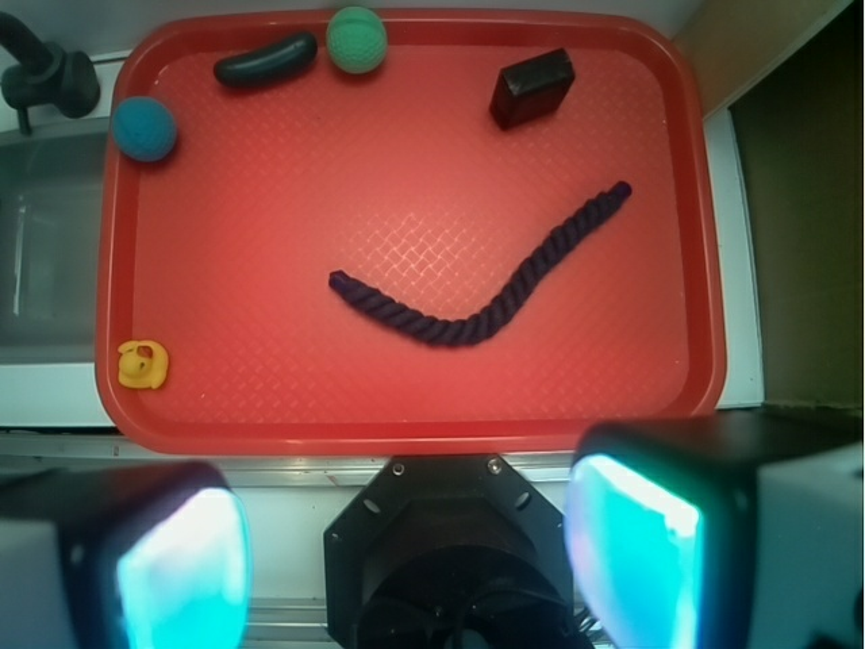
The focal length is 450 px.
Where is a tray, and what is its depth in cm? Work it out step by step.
Pixel: (406, 406)
Endpoints: (101, 235), (712, 228)
Apparent size = √((712 - 101)² + (235 - 228)²) = 611 px
Real size ≈ 40.7 cm
Depth = focal length × real size / apparent size = 450 × 40.7 / 611 = 30.0 cm
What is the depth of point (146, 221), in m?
0.296
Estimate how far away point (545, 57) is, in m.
0.270
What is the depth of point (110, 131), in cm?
28.6
